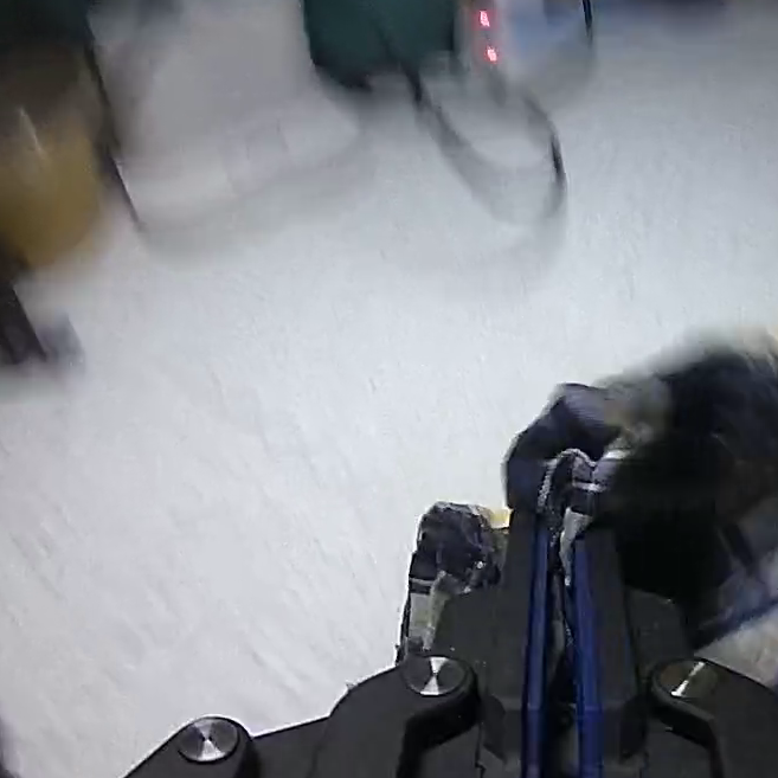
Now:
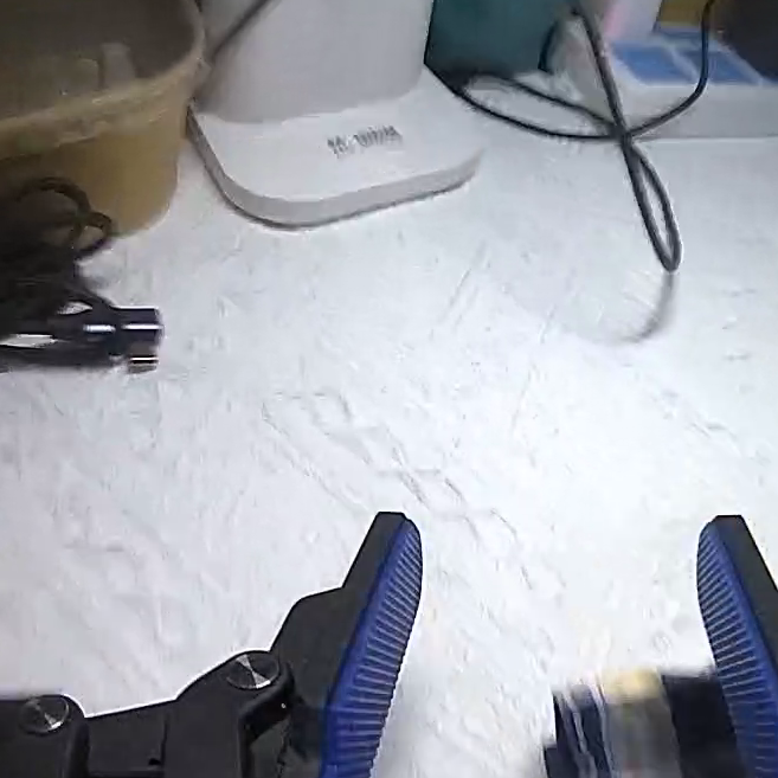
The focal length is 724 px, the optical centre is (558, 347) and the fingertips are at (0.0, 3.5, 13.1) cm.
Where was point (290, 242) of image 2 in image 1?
[190, 245]
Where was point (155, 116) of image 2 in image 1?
[61, 166]
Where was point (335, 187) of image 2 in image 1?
[221, 191]
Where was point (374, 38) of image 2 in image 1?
[249, 64]
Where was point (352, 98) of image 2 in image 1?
[239, 118]
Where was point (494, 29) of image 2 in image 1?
[372, 29]
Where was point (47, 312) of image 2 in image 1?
out of view
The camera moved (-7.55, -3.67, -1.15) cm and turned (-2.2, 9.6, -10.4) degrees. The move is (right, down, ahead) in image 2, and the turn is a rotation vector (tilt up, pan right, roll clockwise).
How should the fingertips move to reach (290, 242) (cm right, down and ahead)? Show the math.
Match in image 1: (190, 245)
Lens distortion: too large to triangulate
Estimated depth ≈ 21.6 cm
Right of the camera ≈ -8.5 cm
Down from the camera ≈ -3.3 cm
From the fingertips = (right, down, depth) - fingertips = (-8.5, -3.3, 21.6) - (0.0, 3.5, 13.1) = (-8.5, -6.8, 8.5) cm
Would closing now pinch that exact spot? no
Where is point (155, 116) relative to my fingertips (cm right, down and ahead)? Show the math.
Match in image 1: (61, 166)
Lens distortion: too large to triangulate
Estimated depth ≈ 18.1 cm
Right of the camera ≈ -11.8 cm
Down from the camera ≈ -6.8 cm
From the fingertips = (right, down, depth) - fingertips = (-11.8, -6.8, 18.1) - (0.0, 3.5, 13.1) = (-11.8, -10.3, 5.0) cm
Would closing now pinch that exact spot? no
